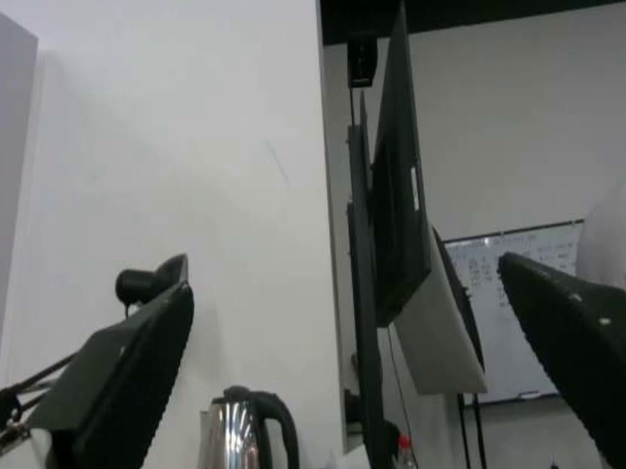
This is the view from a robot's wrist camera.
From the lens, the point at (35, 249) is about 3.3 feet away.
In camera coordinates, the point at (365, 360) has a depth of 3.3 feet.
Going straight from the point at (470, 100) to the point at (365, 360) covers 9.6 feet.
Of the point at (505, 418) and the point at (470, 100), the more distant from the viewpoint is the point at (470, 100).
